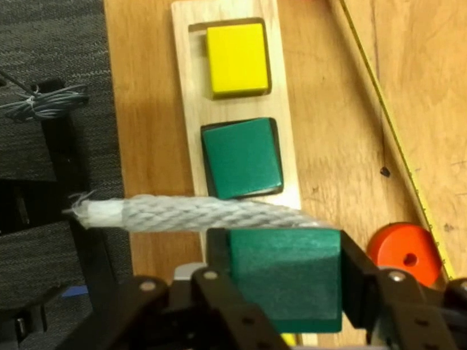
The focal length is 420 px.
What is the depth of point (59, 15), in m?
1.091
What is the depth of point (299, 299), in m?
0.147
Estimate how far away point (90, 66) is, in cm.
109.6
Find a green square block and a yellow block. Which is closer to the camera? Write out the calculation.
Green square block: at (285, 259), depth ≈ 14.8 cm
Yellow block: at (235, 41), depth ≈ 20.4 cm
Compare the depths: 14.8 < 20.4
Closer: green square block
